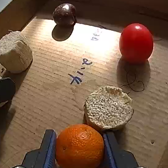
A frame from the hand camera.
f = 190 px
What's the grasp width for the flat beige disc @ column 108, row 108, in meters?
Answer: 0.031 m.
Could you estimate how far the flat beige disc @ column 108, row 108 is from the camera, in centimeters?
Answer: 11.7 cm.
